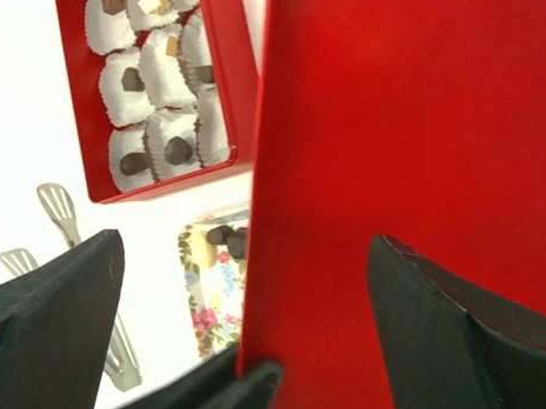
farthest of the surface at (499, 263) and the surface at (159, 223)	The surface at (159, 223).
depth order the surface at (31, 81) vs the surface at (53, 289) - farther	The surface at (31, 81).
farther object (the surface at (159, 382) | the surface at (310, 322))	The surface at (159, 382).
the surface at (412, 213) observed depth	0.20 m.
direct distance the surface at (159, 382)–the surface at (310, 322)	0.43 m.
